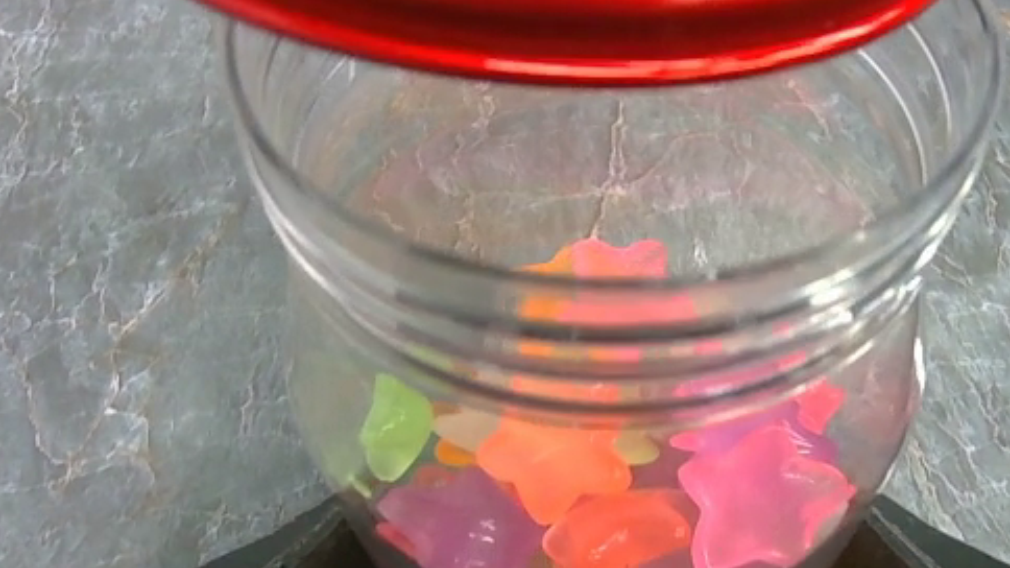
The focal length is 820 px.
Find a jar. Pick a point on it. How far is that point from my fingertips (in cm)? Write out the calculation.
Where the fingertips would meet: pixel (608, 485), depth ≈ 14.9 cm
Jar: pixel (700, 259), depth ≈ 21.7 cm
Ahead = object depth - fingertip depth = 21.7 - 14.9 = 6.8 cm
Right of the fingertips ≈ 2.3 cm
Down from the fingertips ≈ -5.1 cm
Total distance = sqrt(ahead^2 + right^2 + down^2) = sqrt(6.8^2 + 2.3^2 + (-5.1)^2) = 8.8 cm
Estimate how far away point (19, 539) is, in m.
0.170
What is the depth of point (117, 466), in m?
0.180
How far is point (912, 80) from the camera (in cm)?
25.7
